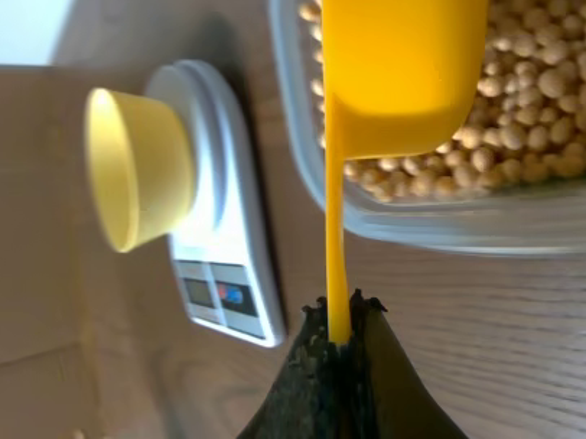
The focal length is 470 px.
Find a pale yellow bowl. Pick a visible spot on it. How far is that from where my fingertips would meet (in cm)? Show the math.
Where the fingertips would meet: pixel (329, 348), depth ≈ 9.5 cm
Pale yellow bowl: pixel (137, 143), depth ≈ 29.6 cm
Forward = object depth - fingertip depth = 29.6 - 9.5 = 20.1 cm
Right of the fingertips ≈ -12.2 cm
Down from the fingertips ≈ -5.6 cm
Distance = sqrt(forward^2 + right^2 + down^2) = sqrt(20.1^2 + (-12.2)^2 + (-5.6)^2) = 24.2 cm
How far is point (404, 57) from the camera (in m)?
0.09
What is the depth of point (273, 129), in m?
0.31
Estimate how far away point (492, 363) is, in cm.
19.9
